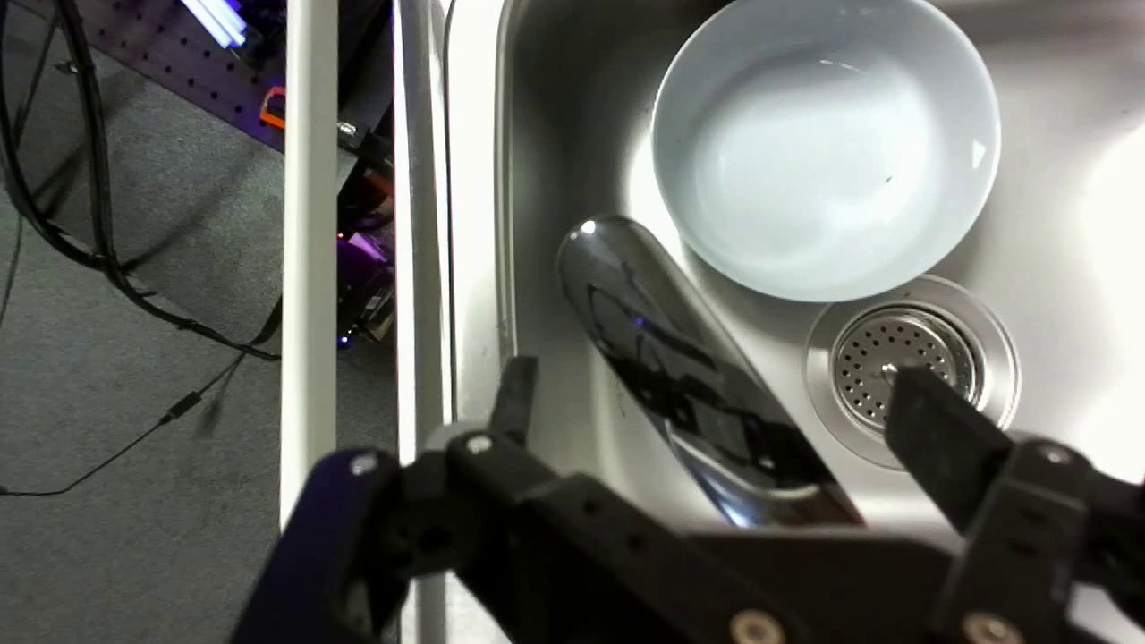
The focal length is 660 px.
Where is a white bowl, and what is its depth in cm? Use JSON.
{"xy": [827, 170], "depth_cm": 40.9}
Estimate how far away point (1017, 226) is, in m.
0.390
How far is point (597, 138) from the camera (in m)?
0.416
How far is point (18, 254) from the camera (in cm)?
154.3
